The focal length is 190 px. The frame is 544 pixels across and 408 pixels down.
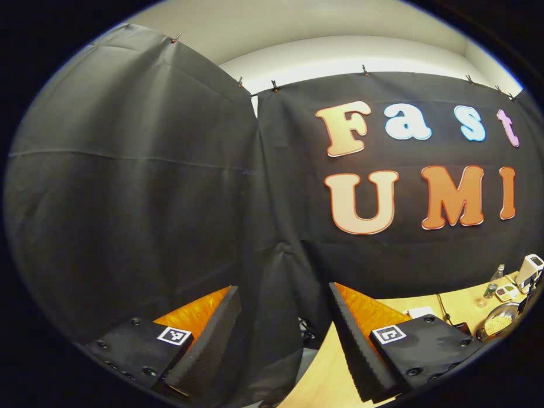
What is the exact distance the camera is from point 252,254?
0.821m

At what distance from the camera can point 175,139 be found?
0.519 meters

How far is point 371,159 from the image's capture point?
2.461 feet

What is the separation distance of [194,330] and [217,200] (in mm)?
627

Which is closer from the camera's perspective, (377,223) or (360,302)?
(360,302)

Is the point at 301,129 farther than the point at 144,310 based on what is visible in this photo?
Yes

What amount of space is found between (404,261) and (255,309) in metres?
0.735

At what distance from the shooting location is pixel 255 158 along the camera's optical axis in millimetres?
975

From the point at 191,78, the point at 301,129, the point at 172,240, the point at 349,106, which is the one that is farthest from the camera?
the point at 301,129

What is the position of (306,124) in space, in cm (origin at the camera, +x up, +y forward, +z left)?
(48.9, 92.1, -18.2)

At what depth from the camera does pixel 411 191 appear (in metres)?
0.644

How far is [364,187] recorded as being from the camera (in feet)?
2.550

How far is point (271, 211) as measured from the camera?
3.334 ft

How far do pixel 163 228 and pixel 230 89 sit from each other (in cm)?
88.2

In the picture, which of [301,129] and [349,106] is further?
[301,129]

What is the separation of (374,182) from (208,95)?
0.869m

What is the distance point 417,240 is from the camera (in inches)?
24.39

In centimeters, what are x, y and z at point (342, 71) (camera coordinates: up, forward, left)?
(94.4, 83.4, -43.1)

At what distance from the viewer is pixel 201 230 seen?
581 mm

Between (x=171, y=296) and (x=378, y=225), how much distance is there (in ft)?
2.788

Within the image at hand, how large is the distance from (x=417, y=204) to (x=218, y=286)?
877 millimetres

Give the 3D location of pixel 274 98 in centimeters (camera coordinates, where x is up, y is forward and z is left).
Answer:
(78.8, 105.1, -1.0)

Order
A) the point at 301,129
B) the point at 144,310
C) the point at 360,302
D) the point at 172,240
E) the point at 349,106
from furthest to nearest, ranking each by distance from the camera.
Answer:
the point at 301,129 > the point at 349,106 > the point at 172,240 > the point at 144,310 > the point at 360,302
